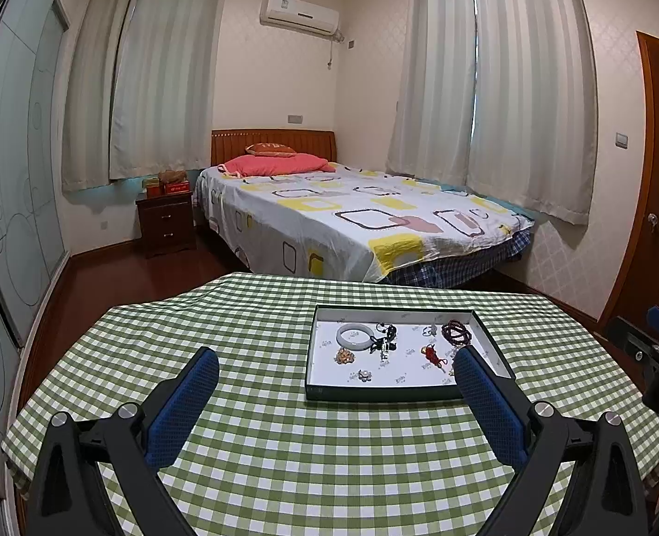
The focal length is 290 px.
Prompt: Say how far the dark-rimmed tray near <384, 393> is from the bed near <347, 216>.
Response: That's roughly 734 millimeters.

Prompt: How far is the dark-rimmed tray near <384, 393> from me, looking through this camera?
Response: Its depth is about 366 millimeters.

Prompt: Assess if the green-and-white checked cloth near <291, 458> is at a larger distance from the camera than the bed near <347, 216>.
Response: No.

